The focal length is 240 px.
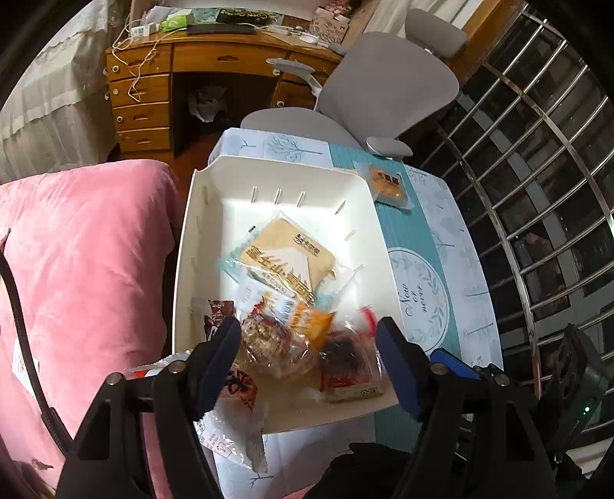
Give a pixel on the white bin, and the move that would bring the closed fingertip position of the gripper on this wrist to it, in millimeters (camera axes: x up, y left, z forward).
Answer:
[200, 214], offset (97, 144, 165)

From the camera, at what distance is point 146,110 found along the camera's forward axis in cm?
76.3

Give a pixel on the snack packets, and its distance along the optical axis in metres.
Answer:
(284, 257), 0.302 metres

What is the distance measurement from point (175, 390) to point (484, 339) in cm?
60.1

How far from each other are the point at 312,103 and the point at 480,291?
41.44 inches

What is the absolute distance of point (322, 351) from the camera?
247mm

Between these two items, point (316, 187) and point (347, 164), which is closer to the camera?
point (316, 187)

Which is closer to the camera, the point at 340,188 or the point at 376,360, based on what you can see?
the point at 376,360

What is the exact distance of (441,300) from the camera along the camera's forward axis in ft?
1.35

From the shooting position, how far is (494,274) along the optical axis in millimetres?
599

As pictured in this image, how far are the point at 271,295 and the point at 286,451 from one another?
0.20 m

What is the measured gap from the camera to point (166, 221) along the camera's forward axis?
512 mm

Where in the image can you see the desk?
(153,77)

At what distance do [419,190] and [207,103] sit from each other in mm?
1280

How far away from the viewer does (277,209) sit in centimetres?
36.9

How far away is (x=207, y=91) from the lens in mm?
1096

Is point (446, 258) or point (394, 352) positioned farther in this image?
point (446, 258)

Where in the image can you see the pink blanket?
(84, 250)

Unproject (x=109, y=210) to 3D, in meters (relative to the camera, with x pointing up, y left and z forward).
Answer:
(0.111, 0.432, 0.376)

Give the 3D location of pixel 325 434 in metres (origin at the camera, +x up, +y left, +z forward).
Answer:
(-0.229, -0.025, 0.248)

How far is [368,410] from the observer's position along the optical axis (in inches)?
8.04
